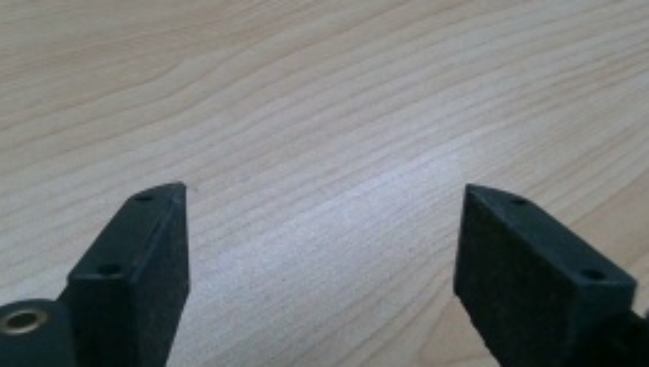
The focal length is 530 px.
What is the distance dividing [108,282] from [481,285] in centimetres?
6.3

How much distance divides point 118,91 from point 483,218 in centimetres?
13.5

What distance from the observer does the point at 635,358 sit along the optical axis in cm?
6.8

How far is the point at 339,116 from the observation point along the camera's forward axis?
7.44 inches

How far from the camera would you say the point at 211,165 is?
168 millimetres

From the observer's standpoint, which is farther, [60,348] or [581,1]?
[581,1]

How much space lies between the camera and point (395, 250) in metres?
0.16

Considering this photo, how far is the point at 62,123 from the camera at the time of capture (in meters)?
0.17

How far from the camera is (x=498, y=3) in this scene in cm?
24.4

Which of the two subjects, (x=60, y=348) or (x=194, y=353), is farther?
(x=194, y=353)

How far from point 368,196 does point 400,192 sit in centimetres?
1.1

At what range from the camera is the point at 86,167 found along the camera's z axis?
159 millimetres

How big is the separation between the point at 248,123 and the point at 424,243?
0.229ft

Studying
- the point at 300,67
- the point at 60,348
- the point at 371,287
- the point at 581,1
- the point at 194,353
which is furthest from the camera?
the point at 581,1

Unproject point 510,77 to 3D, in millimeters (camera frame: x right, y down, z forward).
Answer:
(72, -42, 216)

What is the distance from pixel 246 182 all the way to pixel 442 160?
6.8 centimetres

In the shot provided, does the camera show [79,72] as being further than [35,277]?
Yes

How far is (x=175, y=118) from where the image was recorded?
176mm

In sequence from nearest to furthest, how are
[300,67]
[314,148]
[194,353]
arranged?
1. [194,353]
2. [314,148]
3. [300,67]

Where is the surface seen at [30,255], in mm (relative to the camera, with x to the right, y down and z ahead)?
(-82, 20, 140)

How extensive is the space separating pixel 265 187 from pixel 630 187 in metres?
0.13

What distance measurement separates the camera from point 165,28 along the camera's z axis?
20.1 centimetres

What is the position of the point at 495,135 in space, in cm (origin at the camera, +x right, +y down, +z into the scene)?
(6.0, -1.7, 19.6)
